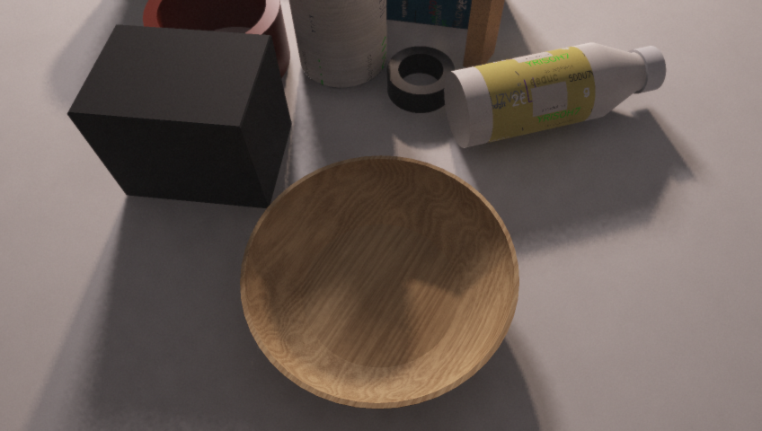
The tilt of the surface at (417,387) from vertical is 41°.
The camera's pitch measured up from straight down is 32°.
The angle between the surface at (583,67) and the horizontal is 18°.
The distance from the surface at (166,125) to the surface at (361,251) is 129 mm.
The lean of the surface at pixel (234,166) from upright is 0°.
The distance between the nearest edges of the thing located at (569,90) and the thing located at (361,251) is 39 mm.
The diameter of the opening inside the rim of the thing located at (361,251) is 141 mm.
